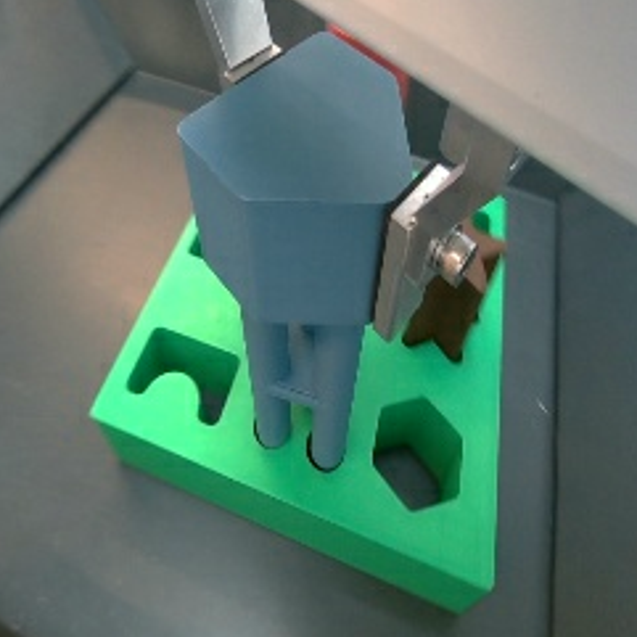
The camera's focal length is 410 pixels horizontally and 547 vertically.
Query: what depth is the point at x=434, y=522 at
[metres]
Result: The point at x=434, y=522 sits about 0.216 m away.
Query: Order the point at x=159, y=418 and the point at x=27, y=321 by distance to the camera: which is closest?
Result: The point at x=159, y=418 is closest.
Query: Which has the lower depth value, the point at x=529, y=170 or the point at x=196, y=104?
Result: That would be the point at x=529, y=170.
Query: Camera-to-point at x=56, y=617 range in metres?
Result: 0.230 m from the camera.
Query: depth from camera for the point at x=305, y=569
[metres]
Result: That's 0.248 m.
